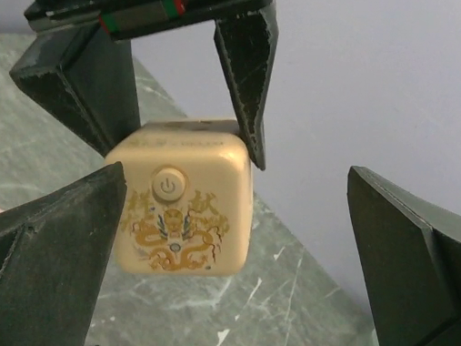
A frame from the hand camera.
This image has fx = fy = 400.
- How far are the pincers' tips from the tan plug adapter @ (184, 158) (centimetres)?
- Approximately 2.1 centimetres
